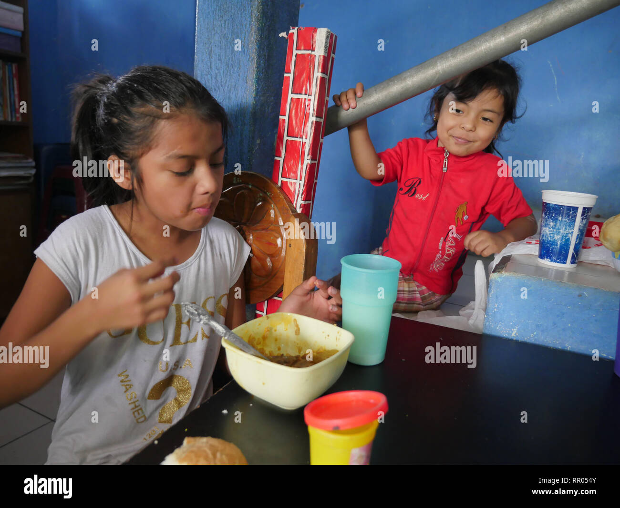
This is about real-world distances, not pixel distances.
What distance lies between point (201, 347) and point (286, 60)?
2.57 feet

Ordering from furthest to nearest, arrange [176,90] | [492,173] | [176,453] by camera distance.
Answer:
[492,173] > [176,90] > [176,453]

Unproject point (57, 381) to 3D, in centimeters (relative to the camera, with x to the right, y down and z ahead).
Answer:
(-123, 62, 212)

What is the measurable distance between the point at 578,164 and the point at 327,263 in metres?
1.47

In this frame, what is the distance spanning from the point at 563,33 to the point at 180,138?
198cm

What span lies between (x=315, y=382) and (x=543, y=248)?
2.78ft

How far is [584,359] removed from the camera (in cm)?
92

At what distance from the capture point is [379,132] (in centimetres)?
250

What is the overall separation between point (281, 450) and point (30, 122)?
3041 millimetres

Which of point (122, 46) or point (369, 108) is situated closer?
point (369, 108)

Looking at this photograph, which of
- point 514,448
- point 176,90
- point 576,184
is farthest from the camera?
point 576,184

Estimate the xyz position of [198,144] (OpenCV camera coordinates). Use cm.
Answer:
(-24, -23, 93)

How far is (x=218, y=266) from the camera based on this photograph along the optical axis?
3.69ft

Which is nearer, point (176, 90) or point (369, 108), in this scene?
point (176, 90)

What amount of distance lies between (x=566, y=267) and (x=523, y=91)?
139 cm

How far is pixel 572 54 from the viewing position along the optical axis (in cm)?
203

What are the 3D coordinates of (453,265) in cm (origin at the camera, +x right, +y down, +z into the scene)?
(62, 5, 188)

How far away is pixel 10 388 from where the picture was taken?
0.80 metres

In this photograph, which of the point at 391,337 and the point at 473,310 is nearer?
the point at 391,337

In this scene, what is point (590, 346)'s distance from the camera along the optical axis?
960 mm

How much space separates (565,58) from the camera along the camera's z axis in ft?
6.72

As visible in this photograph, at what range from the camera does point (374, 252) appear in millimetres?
2031

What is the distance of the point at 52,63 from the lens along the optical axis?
319 centimetres
